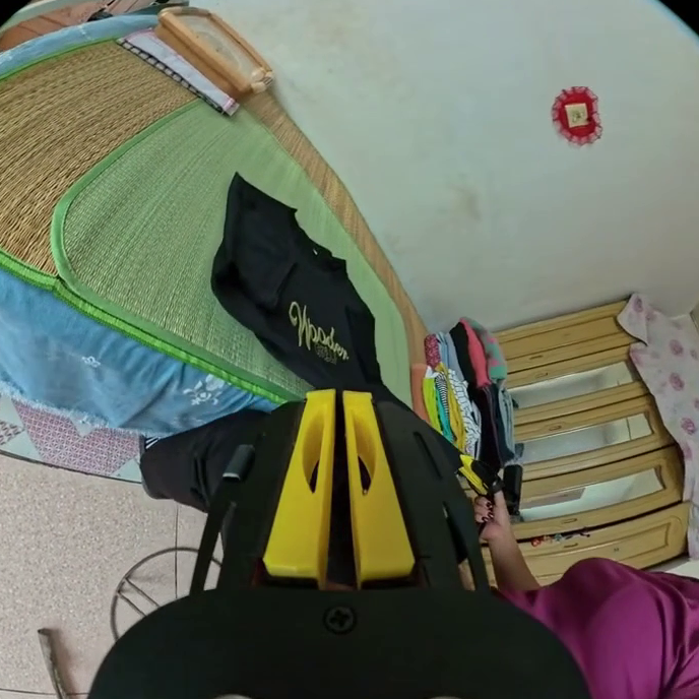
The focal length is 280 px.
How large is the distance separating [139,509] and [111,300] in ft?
2.295

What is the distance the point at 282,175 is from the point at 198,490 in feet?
2.601

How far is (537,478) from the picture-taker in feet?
4.901

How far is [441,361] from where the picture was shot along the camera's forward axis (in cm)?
165.9

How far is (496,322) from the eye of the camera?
2.016 m

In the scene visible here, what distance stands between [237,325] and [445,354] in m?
1.469

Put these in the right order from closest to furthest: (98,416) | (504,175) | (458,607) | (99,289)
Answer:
(458,607), (99,289), (98,416), (504,175)

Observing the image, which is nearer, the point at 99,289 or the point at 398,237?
the point at 99,289

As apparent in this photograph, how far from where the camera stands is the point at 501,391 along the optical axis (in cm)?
142.6

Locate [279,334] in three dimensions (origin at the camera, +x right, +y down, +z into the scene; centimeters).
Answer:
(-11.2, -2.6, 45.6)

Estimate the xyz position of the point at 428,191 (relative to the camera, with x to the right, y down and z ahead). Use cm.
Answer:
(35.5, -73.0, 119.6)

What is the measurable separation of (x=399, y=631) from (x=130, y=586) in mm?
934

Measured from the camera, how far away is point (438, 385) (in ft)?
3.909

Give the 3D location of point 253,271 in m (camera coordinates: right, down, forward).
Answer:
(-0.160, -0.136, 0.467)

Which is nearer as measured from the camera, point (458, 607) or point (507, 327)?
point (458, 607)

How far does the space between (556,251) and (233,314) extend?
179.9 centimetres

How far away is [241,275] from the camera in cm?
43.8

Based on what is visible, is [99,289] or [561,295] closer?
[99,289]

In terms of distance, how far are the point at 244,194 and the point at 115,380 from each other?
428 mm

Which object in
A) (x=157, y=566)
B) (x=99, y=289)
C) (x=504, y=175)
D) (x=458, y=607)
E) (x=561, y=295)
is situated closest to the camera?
(x=458, y=607)

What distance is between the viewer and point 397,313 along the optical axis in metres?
1.370

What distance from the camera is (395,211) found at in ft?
4.237

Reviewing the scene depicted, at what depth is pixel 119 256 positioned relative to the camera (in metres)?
0.264
